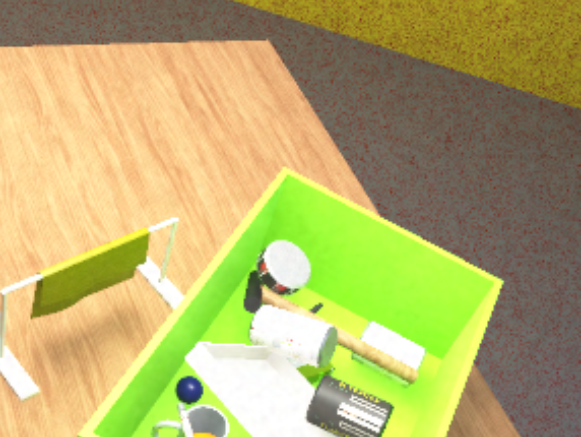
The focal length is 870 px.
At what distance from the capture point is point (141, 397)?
1181mm

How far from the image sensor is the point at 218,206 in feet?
5.409

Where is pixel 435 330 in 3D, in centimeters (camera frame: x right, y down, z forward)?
(25.2, 19.4, 149.0)

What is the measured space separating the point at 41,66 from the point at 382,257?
32.79 inches

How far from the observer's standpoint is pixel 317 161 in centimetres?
182.2

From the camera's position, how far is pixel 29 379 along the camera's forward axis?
1.269 meters

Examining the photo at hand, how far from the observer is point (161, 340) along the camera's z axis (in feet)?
3.691

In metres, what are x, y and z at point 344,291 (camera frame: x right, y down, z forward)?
(0.095, 0.129, 1.526)

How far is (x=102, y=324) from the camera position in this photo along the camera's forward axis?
1.387m

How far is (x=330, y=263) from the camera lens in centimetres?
150.1

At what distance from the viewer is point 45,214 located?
1.518 meters

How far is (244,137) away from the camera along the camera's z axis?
1.812 m

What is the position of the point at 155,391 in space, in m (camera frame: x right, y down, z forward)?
(-0.198, 0.253, 1.260)
